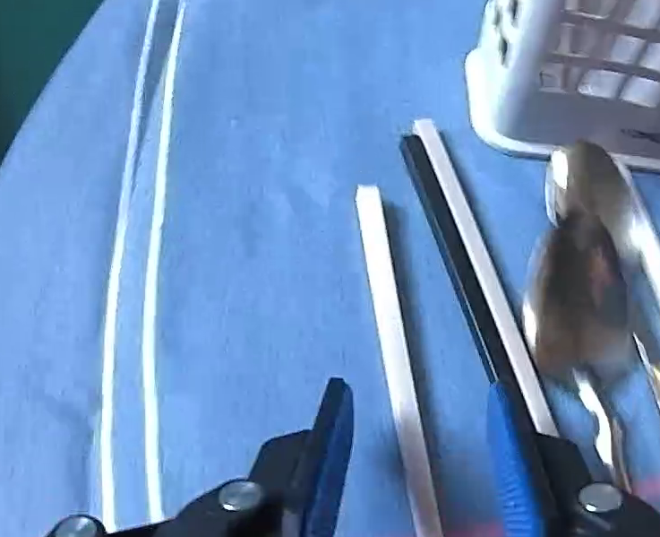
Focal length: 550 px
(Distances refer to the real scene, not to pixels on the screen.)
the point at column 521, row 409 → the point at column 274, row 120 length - 0.145 metres
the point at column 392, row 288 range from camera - 0.164 metres
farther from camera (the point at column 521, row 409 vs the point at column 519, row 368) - The point at column 519, row 368
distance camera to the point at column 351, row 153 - 0.197 metres
